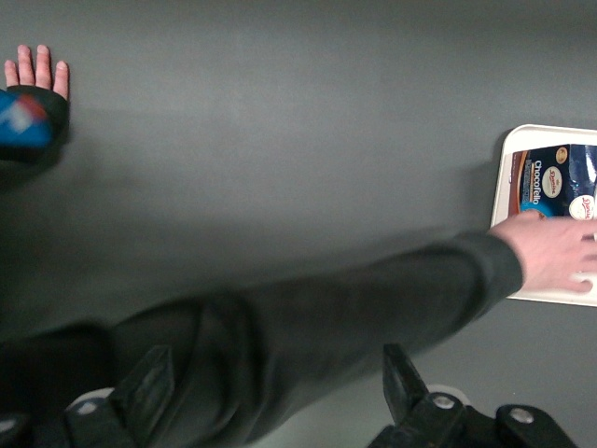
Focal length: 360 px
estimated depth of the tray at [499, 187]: 0.531 metres
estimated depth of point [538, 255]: 0.391 metres
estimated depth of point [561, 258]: 0.398 metres
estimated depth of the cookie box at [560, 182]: 0.435 metres
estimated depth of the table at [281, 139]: 0.540 metres
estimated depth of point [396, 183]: 0.549 metres
